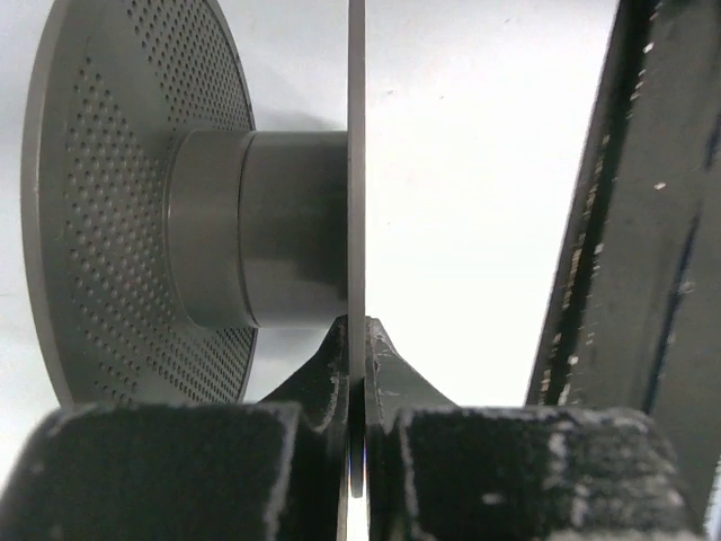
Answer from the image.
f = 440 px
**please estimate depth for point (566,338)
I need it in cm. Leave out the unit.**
29.9

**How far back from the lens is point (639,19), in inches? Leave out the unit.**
11.6

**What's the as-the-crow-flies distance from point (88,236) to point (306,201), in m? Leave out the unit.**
0.069

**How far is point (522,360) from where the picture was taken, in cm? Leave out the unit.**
29.7

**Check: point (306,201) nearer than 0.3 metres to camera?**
Yes

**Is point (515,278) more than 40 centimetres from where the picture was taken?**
No

